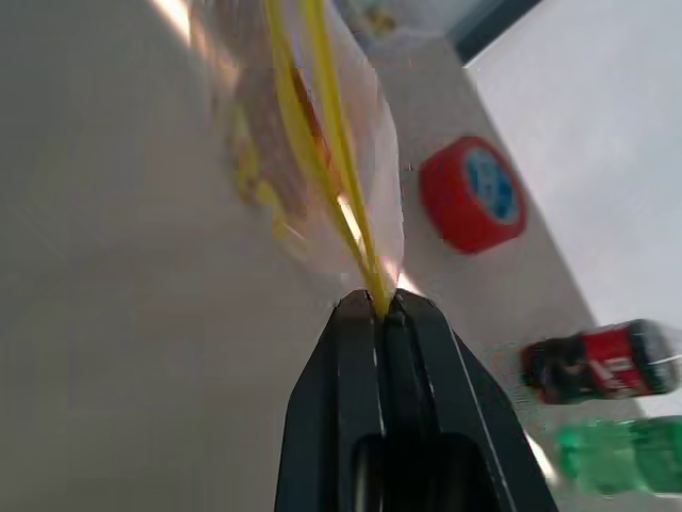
**checking depth order, pixel x=507, y=367 or pixel x=601, y=342 nearer the camera?
Options: pixel x=601, y=342 | pixel x=507, y=367**
pixel x=601, y=342

**i need the depth for pixel x=486, y=240
Options: 7.2 inches | 15.6 inches**
15.6 inches

**I want to know how far pixel x=660, y=461 is from the camera.
Options: 12.6 inches | 7.6 inches**
12.6 inches

